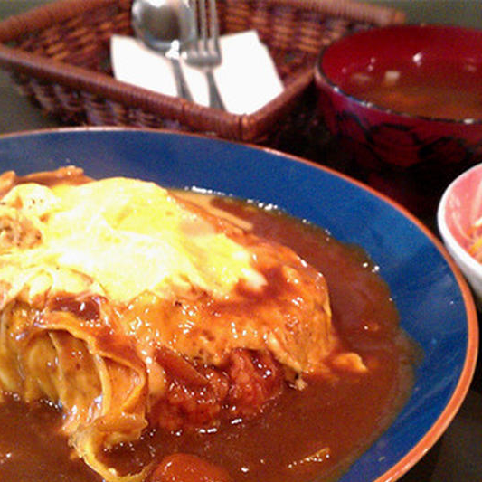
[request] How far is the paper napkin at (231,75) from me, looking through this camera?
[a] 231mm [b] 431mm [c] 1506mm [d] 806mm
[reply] d
